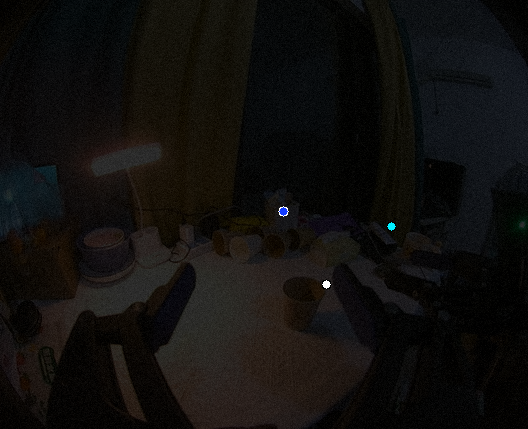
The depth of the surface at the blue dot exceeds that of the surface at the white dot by 226 mm.
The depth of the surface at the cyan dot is 1060 mm.
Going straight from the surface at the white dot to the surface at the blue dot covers 300 mm.
